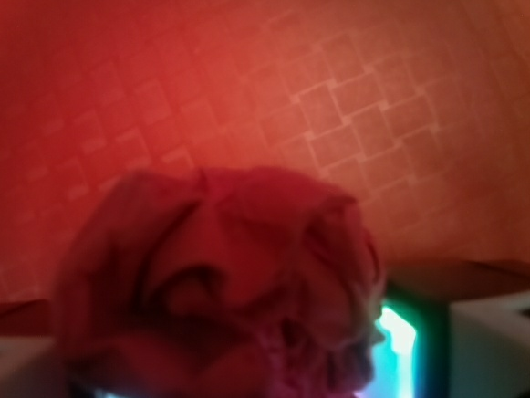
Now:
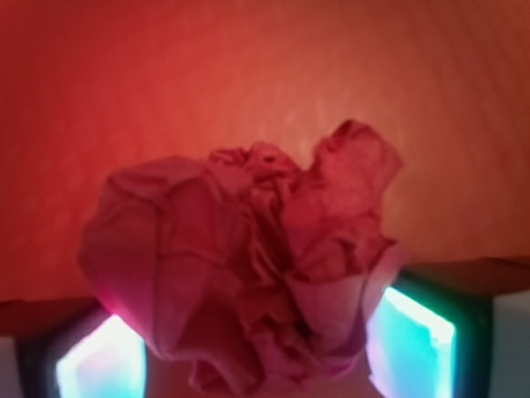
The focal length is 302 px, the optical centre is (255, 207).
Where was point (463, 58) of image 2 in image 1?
out of view
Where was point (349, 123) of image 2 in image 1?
moved
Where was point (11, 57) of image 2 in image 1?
out of view
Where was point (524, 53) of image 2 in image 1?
out of view
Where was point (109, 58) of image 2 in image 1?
out of view
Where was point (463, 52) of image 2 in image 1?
out of view
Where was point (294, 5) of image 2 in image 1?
out of view
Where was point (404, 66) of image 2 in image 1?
out of view
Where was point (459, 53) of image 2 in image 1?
out of view
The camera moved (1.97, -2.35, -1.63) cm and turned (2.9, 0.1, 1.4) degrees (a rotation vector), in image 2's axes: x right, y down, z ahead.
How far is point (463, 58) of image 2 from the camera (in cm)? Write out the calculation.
In image 1: out of view, so can't triangulate
Depth by eye ≈ 8.2 cm
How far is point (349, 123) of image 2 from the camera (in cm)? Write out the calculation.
In image 1: it moved, so can't triangulate
Depth by eye ≈ 8.0 cm
